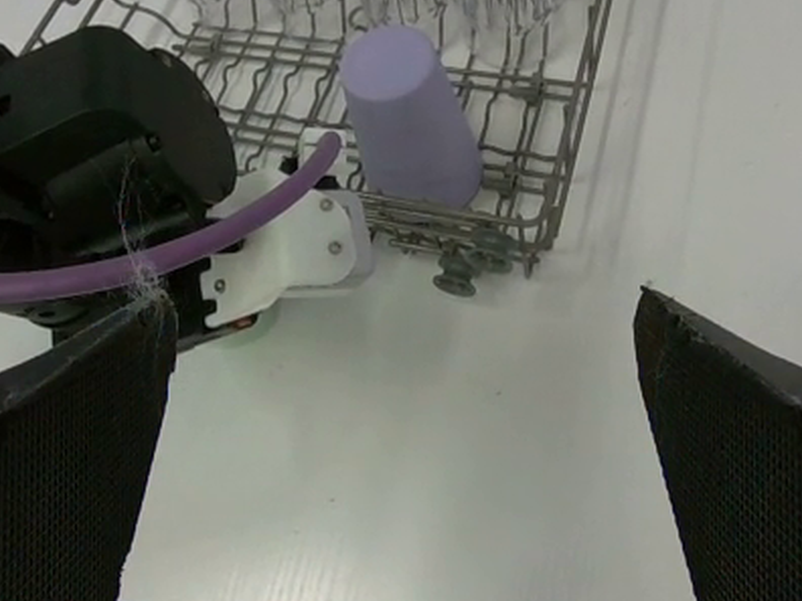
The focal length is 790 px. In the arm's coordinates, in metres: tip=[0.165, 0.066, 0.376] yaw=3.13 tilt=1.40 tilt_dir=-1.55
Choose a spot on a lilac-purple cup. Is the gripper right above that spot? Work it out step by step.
Lilac-purple cup: pixel (416, 138)
Going straight down, the gripper lands at: (531, 546)
Offset right in the image: about -0.046 m
Offset up in the image: about 0.227 m
Image right, in the arm's axes = (cos(yaw), sin(yaw)) = (cos(3.13), sin(3.13)) = (-1.000, 0.012)
Image up, in the arm's axes = (-sin(yaw), cos(yaw)) = (-0.012, -1.000)
Move = offset right * image right + offset up * image up = -0.046 * (-1.000, 0.012) + 0.227 * (-0.012, -1.000) = (0.043, -0.228) m
Target = tip + move = (0.165, 0.066) + (0.043, -0.228) = (0.208, -0.162) m
Length of the move = sqrt(0.043^2 + (-0.228)^2) = 0.232 m
Lined up (within 0.02 m)? 0.232 >= 0.02, so no
